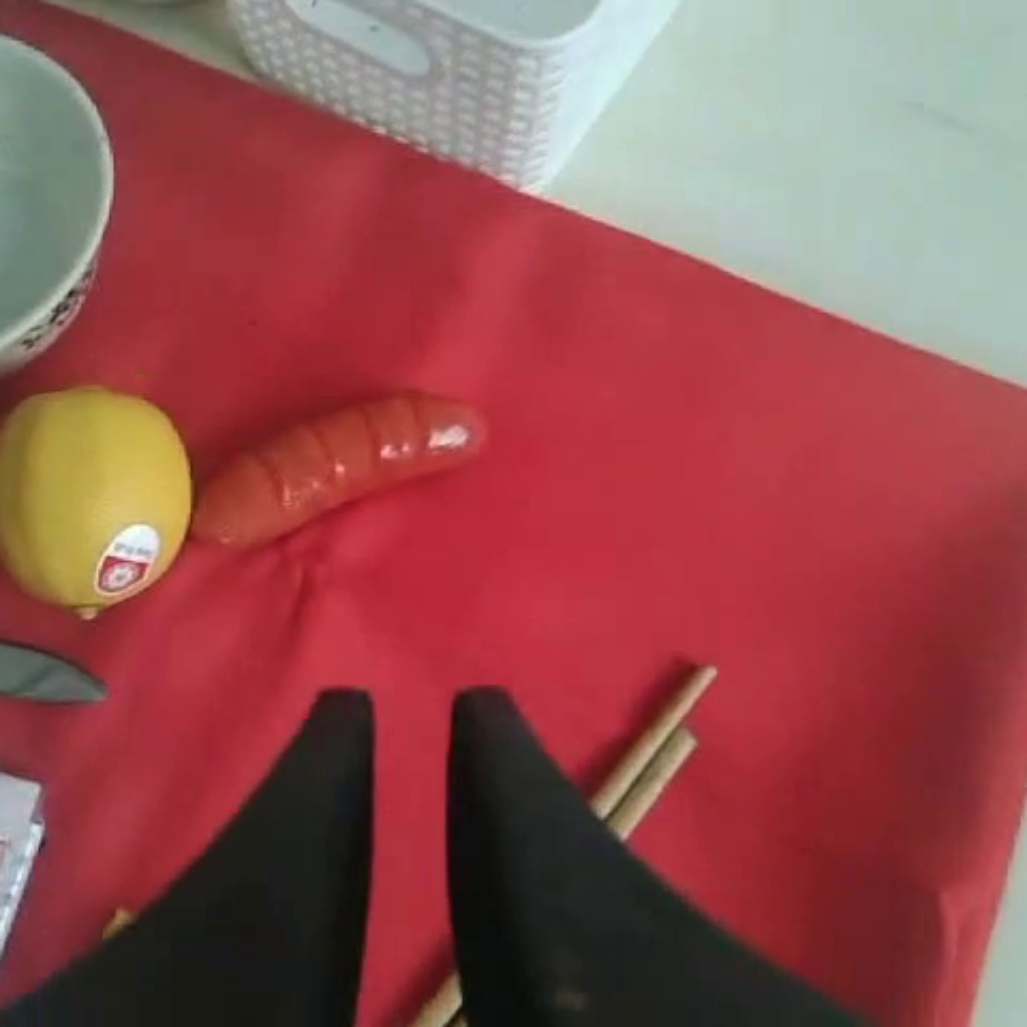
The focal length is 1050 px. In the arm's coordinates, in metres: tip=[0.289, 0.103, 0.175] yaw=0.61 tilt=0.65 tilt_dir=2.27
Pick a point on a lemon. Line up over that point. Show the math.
Lemon: at (90, 480)
Where the gripper would land: (441, 779)
Offset right in the picture ≈ -0.094 m
Offset up in the picture ≈ 0.075 m
Picture right, in the arm's axes = (cos(yaw), sin(yaw)) = (cos(0.61), sin(0.61)) = (0.820, 0.573)
Picture up, in the arm's axes = (-sin(yaw), cos(yaw)) = (-0.573, 0.820)
Move = offset right · picture right + offset up · picture up = -0.094 · (0.820, 0.573) + 0.075 · (-0.573, 0.820) = (-0.120, 0.008) m
New position = tip + move = (0.289, 0.103) + (-0.120, 0.008) = (0.169, 0.111) m
Length of the move = √((-0.120)² + 0.008²) = 0.120 m
Lined up before the move (within 0.02 m)? 0.120 ≥ 0.02, so no
